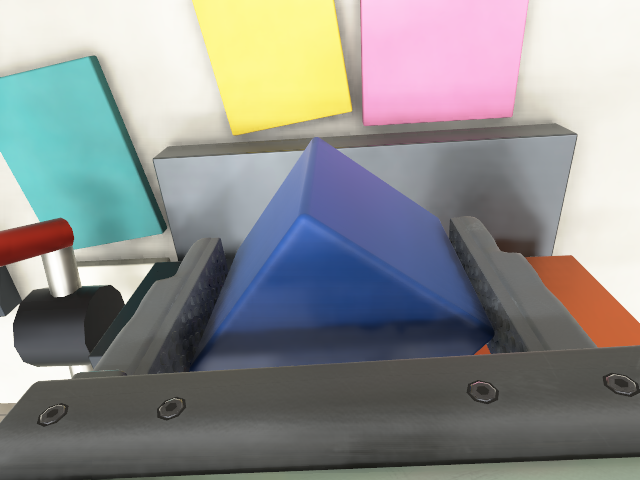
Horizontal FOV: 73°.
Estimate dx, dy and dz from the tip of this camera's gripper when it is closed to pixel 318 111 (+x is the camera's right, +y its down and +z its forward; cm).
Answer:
(-0.7, -11.6, 21.0)

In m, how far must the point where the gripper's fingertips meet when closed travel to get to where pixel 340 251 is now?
0.065

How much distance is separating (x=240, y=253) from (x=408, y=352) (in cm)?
7.6

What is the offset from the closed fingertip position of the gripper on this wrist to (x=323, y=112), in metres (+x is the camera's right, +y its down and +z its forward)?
(-0.003, -0.115, 0.211)

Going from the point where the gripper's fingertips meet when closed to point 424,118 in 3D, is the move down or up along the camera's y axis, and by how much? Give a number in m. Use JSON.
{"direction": "up", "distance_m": 0.110}

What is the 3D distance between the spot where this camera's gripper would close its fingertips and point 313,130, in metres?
0.255

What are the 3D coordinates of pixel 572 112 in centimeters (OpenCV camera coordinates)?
(22.6, -11.4, 38.3)

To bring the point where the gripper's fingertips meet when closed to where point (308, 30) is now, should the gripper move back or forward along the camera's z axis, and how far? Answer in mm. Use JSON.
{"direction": "forward", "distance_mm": 181}

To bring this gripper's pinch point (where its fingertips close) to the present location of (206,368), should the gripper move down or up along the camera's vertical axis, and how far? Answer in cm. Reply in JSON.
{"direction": "down", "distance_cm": 3.1}

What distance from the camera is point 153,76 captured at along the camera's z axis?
377 millimetres

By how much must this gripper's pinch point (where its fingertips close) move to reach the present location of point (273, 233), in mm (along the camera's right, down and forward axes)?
(-18, -6, -49)

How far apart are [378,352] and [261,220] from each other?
6.9cm

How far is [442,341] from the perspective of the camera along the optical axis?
0.110m

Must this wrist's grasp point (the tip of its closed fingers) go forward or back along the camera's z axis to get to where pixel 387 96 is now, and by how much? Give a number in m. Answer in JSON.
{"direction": "forward", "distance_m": 0.203}

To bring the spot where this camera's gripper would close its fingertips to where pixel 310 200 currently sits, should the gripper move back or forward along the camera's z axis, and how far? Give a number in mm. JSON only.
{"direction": "back", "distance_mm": 61}

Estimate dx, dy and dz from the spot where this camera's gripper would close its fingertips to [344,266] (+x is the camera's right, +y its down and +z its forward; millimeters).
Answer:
(0, 2, -64)

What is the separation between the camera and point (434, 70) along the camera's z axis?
0.356 meters

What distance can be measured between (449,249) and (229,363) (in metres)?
0.079

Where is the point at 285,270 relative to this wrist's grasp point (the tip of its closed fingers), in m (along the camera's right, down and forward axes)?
(-0.014, 0.003, -0.062)

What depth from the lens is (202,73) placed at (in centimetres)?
37.5
